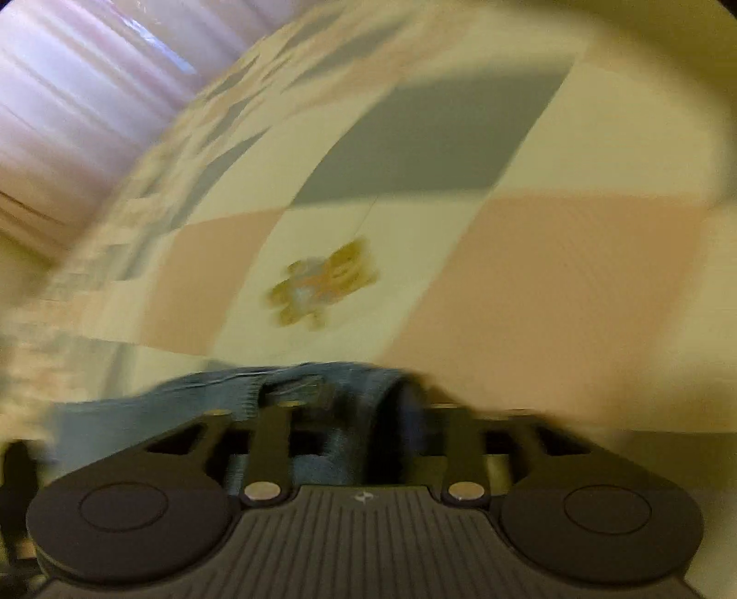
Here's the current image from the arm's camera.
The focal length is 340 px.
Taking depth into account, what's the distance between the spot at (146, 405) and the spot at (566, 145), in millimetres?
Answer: 407
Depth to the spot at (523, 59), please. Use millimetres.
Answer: 189
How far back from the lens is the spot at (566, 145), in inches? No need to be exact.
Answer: 6
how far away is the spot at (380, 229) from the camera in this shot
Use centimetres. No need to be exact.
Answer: 20
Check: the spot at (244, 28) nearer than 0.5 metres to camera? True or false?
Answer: false
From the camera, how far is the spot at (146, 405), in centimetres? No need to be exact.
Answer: 29
